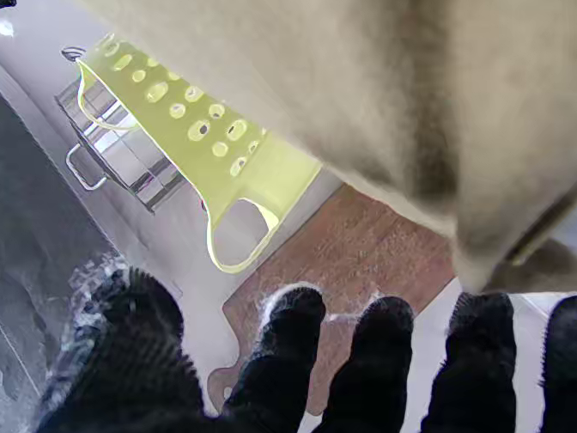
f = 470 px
Prompt: i need the depth for point (97, 45)
Measure in inches. Roughly is fine. Format: JSON
Response: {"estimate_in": 14}

Prompt: Which lies at a shorter distance from the camera: point (40, 266) or point (107, 58)? Format: JSON
Response: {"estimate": "point (107, 58)"}

Prompt: Depth of point (51, 87) from the viewer? Measure in inches. Roughly is fine. Format: JSON
Response: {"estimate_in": 28}

Prompt: What's the z-distance of point (57, 125) from the camera? Measure in inches. Roughly is fine. Format: JSON
Response: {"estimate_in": 27}

Prompt: Which one is closer to the lens, point (400, 283) or point (45, 145), in this image? Format: JSON
Response: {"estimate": "point (400, 283)"}

Prompt: How far is point (107, 58) from point (57, 125)? Measure in inches. Roughly is fine. Format: JSON
Response: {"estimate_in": 15}

